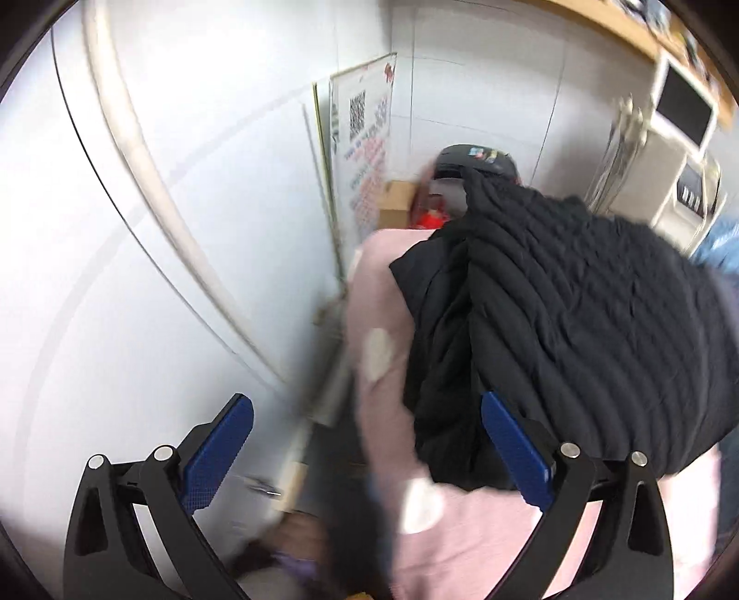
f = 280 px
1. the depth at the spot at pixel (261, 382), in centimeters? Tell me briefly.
61.9 cm or so.
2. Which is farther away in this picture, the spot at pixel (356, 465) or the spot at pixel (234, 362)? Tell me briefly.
Farther: the spot at pixel (356, 465)
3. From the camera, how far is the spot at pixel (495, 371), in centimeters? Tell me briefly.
16.3 cm, roughly.
